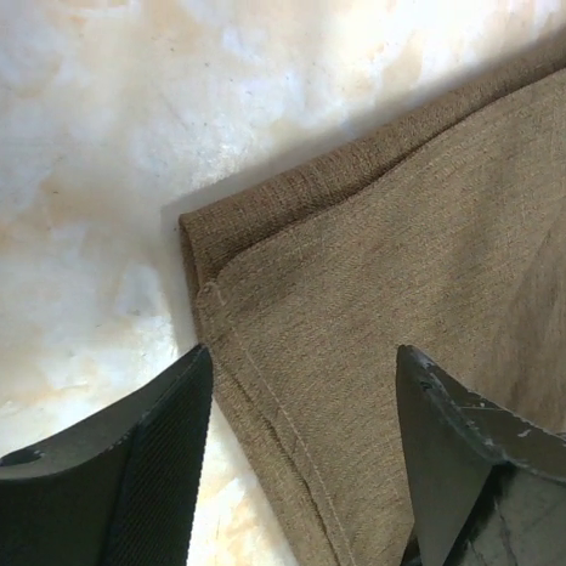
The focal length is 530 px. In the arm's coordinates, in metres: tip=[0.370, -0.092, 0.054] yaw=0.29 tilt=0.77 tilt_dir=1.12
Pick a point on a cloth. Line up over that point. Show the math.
Cloth: pixel (430, 242)
Going straight down, the gripper lands at: (251, 322)
Gap right in the image ≈ 0.077 m
Gap up in the image ≈ 0.019 m
Image right, in the arm's axes = (cos(yaw), sin(yaw)) = (cos(0.29), sin(0.29)) = (0.958, 0.286)
Image up, in the arm's axes = (-sin(yaw), cos(yaw)) = (-0.286, 0.958)
Move = gap right × image right + gap up × image up = 0.077 × (0.958, 0.286) + 0.019 × (-0.286, 0.958) = (0.068, 0.040) m
Target = tip + move = (0.370, -0.092) + (0.068, 0.040) = (0.438, -0.052) m
Distance to move = √(0.068² + 0.040²) = 0.079 m
Lined up to begin with (within 0.02 m)? 0.079 ≥ 0.02, so no
